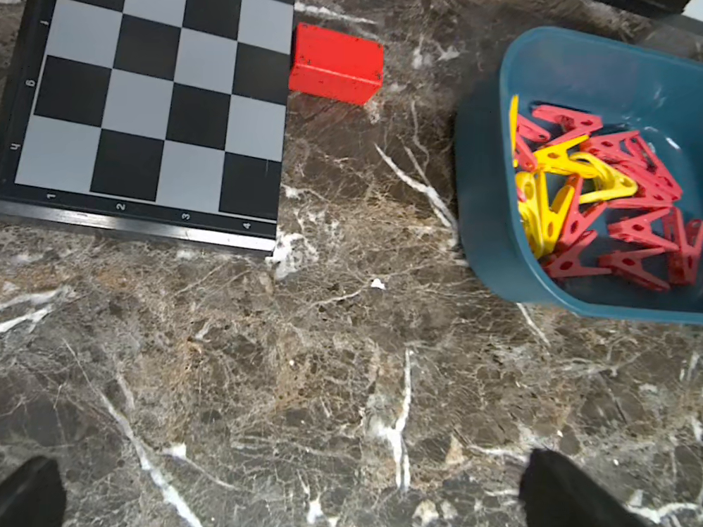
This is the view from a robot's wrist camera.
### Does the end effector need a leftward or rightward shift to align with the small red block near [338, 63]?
Right

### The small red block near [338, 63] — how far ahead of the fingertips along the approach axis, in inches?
9.2 in

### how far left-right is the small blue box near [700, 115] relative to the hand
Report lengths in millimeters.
323 mm to the right

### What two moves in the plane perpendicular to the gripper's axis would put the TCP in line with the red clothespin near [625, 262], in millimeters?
247 mm to the right, 103 mm down

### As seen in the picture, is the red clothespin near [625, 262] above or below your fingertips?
Above

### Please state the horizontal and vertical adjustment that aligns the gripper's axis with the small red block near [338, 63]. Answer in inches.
1.2 in to the right, 1.2 in up

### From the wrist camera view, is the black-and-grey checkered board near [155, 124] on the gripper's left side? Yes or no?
Yes

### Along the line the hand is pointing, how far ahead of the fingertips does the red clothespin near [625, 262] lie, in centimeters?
22.8 cm

